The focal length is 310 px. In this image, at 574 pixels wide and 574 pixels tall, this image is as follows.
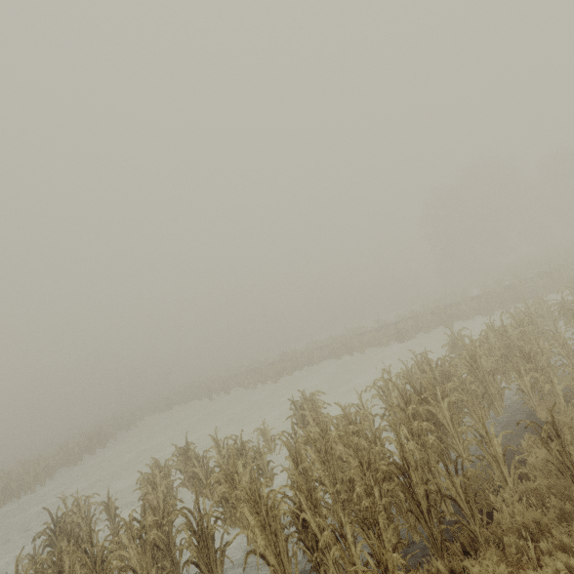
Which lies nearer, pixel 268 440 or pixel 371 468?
pixel 371 468

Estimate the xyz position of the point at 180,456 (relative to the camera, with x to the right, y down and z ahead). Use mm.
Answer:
(-3514, 5607, 10493)

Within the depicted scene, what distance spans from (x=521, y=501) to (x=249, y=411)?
17848 millimetres

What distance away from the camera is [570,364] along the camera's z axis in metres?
8.20

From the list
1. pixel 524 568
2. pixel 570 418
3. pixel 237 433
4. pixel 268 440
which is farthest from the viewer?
pixel 237 433

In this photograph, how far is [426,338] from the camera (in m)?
22.6

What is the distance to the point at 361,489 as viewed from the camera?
193 inches

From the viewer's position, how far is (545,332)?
9361 mm

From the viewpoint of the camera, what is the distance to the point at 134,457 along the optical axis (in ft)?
66.8

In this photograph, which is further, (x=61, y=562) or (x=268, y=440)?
(x=268, y=440)

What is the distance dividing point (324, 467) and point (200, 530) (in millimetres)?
2447

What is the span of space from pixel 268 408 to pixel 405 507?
15.3 meters

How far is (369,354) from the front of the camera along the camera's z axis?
24.9 m

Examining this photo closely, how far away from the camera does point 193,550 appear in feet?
17.5

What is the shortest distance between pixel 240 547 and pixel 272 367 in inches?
810

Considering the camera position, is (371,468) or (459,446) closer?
(371,468)

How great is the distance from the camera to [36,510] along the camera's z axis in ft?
54.9

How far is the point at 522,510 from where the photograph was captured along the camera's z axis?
4.45m

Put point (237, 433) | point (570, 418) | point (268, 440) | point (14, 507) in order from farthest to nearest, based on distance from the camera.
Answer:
point (14, 507) > point (237, 433) > point (268, 440) > point (570, 418)
